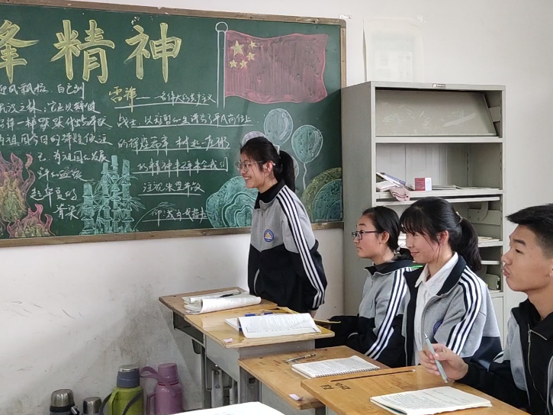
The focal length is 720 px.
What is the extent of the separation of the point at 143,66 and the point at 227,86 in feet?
1.53

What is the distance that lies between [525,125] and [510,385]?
2.97 metres

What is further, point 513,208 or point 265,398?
point 513,208

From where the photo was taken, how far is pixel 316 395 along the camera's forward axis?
2054 millimetres

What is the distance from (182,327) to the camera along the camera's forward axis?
3.77 metres

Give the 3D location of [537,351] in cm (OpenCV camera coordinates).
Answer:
(72, 40, 196)

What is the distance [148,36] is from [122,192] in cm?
85

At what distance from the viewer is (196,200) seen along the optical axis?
400 centimetres

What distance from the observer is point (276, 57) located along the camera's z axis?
4.10 meters

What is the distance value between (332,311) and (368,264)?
42 cm

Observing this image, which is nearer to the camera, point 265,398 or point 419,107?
point 265,398

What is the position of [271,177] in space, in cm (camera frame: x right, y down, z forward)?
(-2, -15, 359)

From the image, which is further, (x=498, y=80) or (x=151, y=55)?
(x=498, y=80)

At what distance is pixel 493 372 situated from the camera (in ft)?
7.03

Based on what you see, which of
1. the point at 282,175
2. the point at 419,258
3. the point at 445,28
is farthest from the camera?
the point at 445,28

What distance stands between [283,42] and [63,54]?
1201 millimetres

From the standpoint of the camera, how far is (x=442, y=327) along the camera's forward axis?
243 cm

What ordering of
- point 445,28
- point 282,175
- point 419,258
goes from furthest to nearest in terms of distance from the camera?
1. point 445,28
2. point 282,175
3. point 419,258

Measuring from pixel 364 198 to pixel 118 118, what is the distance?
1407 mm

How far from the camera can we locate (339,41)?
4.25 m

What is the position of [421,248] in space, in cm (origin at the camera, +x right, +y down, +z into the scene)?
(52, 15, 255)

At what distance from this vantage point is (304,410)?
7.48ft

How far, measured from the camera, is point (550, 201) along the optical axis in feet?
15.8
